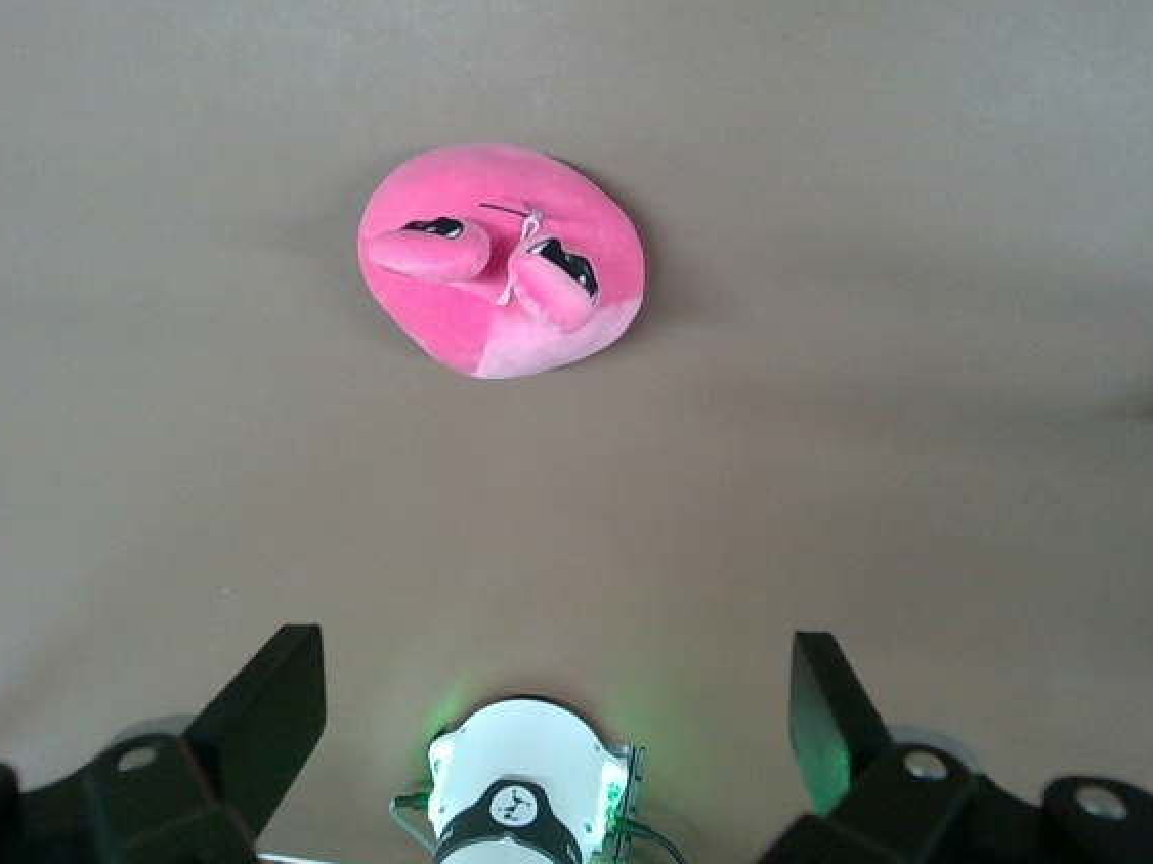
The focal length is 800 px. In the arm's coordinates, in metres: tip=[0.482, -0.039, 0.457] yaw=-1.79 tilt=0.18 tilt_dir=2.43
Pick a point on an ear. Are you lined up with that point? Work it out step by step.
Ear: at (441, 250)
Spot straight below the gripper: (645, 319)
Error right in the picture: about -0.096 m
Error up in the picture: about 0.067 m
Picture right, in the arm's axes = (cos(yaw), sin(yaw)) = (cos(-1.79), sin(-1.79)) = (-0.217, -0.976)
Picture up, in the arm's axes = (-sin(yaw), cos(yaw)) = (0.976, -0.217)
Move = error right * picture right + error up * picture up = -0.096 * (-0.217, -0.976) + 0.067 * (0.976, -0.217) = (0.086, 0.079) m
New position = tip + move = (0.482, -0.039) + (0.086, 0.079) = (0.568, 0.040) m
Length of the move = sqrt(0.086^2 + 0.079^2) = 0.117 m
Lined up (within 0.02 m)? 0.117 >= 0.02, so no
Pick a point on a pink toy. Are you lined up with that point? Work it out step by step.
Pink toy: at (500, 258)
Spot straight below the gripper: (645, 319)
Error right in the picture: about -0.074 m
Error up in the picture: about 0.059 m
Picture right, in the arm's axes = (cos(yaw), sin(yaw)) = (cos(-1.79), sin(-1.79)) = (-0.217, -0.976)
Picture up, in the arm's axes = (-sin(yaw), cos(yaw)) = (0.976, -0.217)
Move = error right * picture right + error up * picture up = -0.074 * (-0.217, -0.976) + 0.059 * (0.976, -0.217) = (0.074, 0.059) m
New position = tip + move = (0.482, -0.039) + (0.074, 0.059) = (0.556, 0.020) m
Length of the move = sqrt(0.074^2 + 0.059^2) = 0.095 m
Lined up (within 0.02 m)? 0.095 >= 0.02, so no
